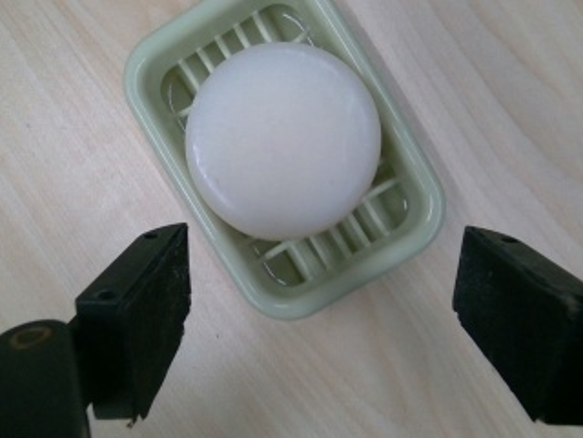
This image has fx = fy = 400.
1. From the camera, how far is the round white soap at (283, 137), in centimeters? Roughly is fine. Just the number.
13
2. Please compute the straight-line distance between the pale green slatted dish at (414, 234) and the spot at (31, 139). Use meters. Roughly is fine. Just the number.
0.18
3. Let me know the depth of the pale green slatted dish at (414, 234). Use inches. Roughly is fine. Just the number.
6
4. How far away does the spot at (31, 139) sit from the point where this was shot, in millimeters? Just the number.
182
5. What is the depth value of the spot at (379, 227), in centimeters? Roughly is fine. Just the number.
16
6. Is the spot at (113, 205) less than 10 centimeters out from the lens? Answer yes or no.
No.
